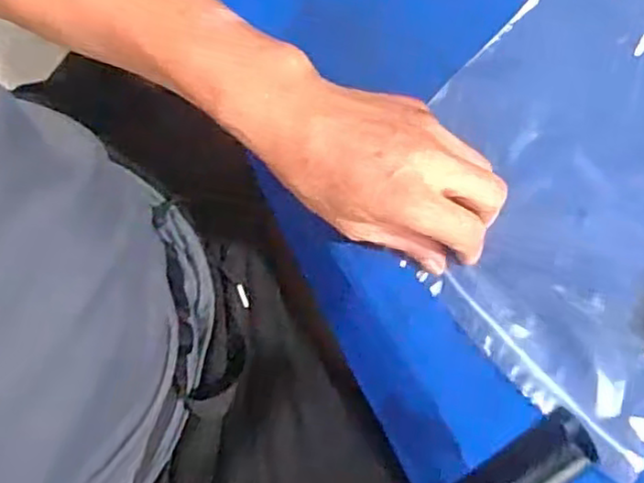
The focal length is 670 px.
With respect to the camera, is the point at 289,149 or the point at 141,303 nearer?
the point at 289,149

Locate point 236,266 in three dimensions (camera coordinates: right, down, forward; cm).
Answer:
(-6.1, 1.6, 52.3)

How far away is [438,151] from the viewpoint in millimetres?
339

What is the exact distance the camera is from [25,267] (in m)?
0.319

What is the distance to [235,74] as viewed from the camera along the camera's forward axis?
1.154 ft

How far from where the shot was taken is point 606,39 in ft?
1.322

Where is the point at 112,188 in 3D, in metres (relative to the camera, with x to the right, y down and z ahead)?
(-0.126, -0.035, 0.434)

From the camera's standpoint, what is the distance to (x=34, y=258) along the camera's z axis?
0.326 m

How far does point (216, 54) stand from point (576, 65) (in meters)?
0.224

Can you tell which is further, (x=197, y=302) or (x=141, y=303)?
(x=197, y=302)

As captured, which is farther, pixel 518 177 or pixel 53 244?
pixel 518 177

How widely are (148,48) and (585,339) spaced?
28.4cm

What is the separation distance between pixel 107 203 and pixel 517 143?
9.76 inches

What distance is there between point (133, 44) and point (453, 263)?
213 millimetres

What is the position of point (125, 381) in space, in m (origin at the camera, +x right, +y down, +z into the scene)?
(-0.106, 0.075, 0.399)

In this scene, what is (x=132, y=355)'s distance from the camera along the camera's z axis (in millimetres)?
408

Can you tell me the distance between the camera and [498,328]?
0.376 m

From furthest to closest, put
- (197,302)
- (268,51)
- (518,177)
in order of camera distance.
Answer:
(197,302), (518,177), (268,51)

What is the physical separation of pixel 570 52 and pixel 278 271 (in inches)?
10.69

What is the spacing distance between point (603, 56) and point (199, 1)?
9.83 inches

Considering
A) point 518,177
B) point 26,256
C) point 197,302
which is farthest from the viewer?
point 197,302

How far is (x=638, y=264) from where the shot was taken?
1.209 ft

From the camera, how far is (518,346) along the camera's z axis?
0.373 m
